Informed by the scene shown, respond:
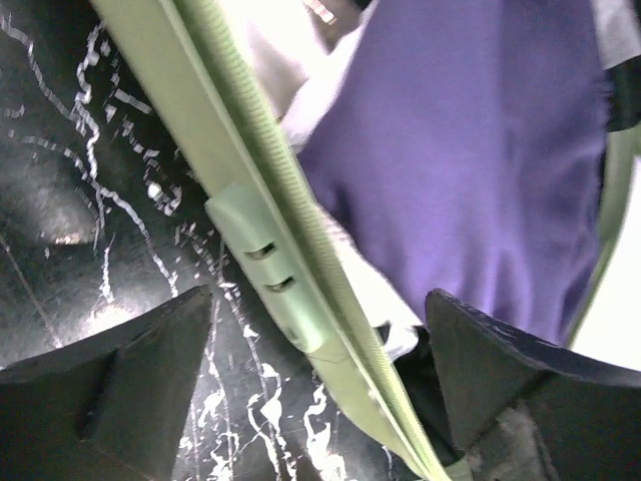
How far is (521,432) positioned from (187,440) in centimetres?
21.0

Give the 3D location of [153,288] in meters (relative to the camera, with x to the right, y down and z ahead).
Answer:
(-0.091, 0.024, 0.210)

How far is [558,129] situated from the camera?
0.264 m

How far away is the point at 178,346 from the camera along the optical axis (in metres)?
0.114

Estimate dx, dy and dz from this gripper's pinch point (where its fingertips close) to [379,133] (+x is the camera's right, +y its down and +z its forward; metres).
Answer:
(0.025, -0.064, 0.007)

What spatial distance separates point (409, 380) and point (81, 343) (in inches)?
9.77

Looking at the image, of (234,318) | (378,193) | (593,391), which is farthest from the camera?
(234,318)

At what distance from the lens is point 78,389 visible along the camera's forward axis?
0.222 ft

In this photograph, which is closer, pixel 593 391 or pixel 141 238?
pixel 593 391

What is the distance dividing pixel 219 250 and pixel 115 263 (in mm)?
57

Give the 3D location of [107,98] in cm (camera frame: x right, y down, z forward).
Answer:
(-10.3, -7.0, 18.7)

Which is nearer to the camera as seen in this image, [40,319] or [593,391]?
[593,391]

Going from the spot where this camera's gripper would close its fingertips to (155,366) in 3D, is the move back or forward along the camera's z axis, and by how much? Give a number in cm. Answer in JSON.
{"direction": "back", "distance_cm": 5.0}

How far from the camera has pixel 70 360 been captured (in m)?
0.076

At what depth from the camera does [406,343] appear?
25.5cm

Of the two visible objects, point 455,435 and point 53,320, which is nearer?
point 455,435

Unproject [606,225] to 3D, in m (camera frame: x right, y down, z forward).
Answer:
(0.263, -0.017, 0.357)

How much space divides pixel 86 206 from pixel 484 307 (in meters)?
0.205

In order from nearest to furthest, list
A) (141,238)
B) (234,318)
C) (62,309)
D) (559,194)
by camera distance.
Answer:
(62,309)
(141,238)
(234,318)
(559,194)

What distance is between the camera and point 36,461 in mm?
62

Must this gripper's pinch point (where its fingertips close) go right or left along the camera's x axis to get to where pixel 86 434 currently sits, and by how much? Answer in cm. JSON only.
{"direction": "left", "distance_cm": 4.1}

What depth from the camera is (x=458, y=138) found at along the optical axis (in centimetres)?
17.8

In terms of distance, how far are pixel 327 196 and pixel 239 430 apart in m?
0.179

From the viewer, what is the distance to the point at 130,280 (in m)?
0.202

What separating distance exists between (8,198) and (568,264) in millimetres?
325

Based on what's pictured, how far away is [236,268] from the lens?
0.790 feet

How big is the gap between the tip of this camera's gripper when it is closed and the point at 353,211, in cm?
3.8
